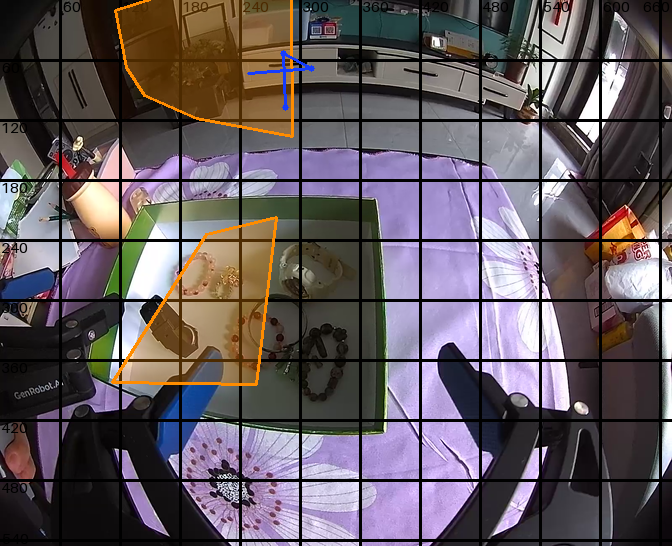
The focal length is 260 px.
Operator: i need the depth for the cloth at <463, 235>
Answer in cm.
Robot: About 31.8 centimetres
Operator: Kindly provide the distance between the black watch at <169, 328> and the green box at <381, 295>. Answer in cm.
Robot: About 18.8 centimetres
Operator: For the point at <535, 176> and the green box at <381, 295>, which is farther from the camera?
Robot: The point at <535, 176>
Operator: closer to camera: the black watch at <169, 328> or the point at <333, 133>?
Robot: The black watch at <169, 328>
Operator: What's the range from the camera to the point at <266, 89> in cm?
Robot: About 136.3 centimetres
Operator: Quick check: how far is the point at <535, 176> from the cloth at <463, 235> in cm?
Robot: About 145.6 centimetres
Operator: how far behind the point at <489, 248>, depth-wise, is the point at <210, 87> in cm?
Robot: About 79.9 centimetres
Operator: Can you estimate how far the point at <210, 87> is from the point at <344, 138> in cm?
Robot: About 89.2 centimetres
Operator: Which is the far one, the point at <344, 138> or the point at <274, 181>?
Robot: The point at <344, 138>
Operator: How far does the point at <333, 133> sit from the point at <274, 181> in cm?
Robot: About 100.6 centimetres
